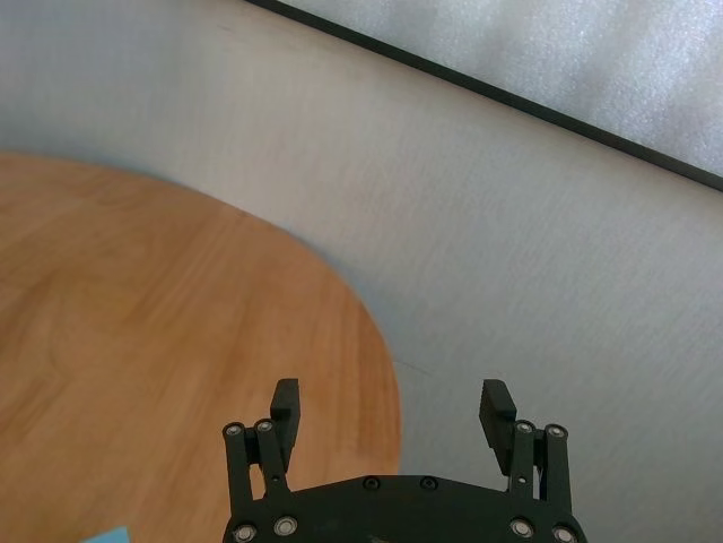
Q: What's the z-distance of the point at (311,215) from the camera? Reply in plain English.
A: The z-distance from the camera to the point at (311,215) is 57.2 centimetres.
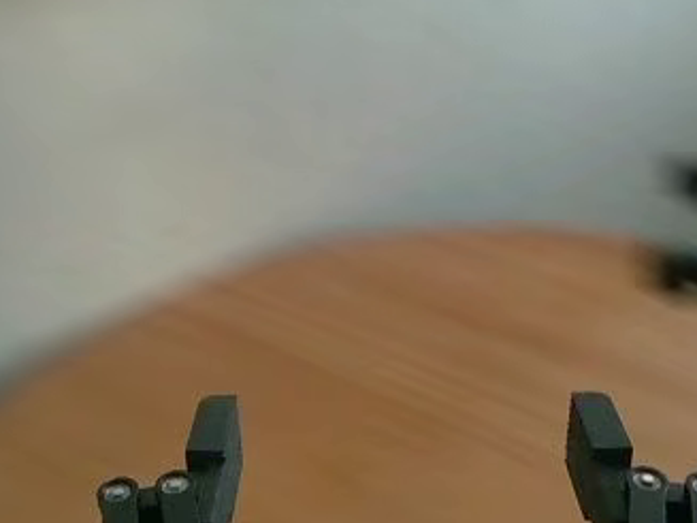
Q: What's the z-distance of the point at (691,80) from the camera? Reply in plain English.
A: The z-distance from the camera to the point at (691,80) is 91.2 centimetres.
